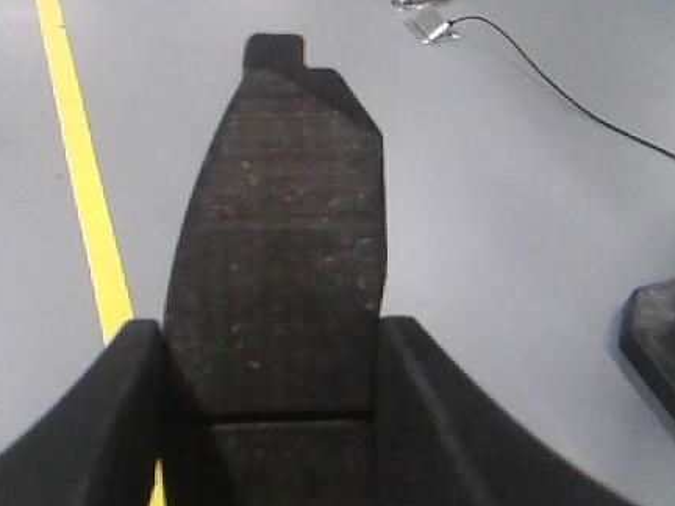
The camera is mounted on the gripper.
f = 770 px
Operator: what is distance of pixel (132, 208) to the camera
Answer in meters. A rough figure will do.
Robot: 1.46 meters
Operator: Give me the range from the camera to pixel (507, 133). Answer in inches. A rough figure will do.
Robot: 71 inches
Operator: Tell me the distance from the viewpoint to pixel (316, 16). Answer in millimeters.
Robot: 1999 millimeters
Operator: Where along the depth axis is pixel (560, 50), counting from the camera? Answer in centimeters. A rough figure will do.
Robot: 205 centimeters
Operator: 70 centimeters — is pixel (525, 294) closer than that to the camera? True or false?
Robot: false
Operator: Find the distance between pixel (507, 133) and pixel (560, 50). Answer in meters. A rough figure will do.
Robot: 0.41 meters
